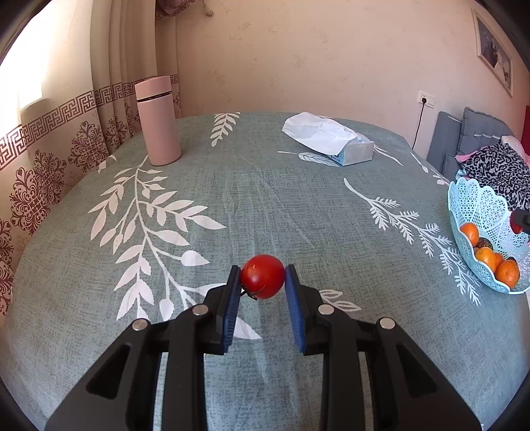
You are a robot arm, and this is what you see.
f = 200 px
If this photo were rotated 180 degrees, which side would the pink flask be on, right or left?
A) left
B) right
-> B
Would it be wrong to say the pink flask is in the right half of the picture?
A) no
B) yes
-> B
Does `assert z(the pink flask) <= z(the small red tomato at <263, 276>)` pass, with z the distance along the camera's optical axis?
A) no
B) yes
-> A
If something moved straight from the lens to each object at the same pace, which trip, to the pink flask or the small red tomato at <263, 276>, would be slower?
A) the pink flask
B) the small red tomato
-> A
